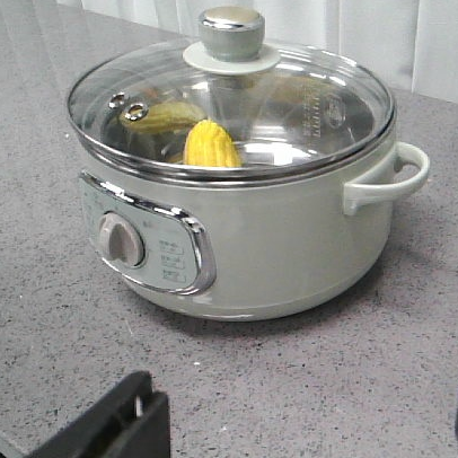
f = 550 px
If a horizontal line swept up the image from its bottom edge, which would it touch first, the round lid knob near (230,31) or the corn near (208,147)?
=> the corn
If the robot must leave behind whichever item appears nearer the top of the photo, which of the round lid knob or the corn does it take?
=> the corn
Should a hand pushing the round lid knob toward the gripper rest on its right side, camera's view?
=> no
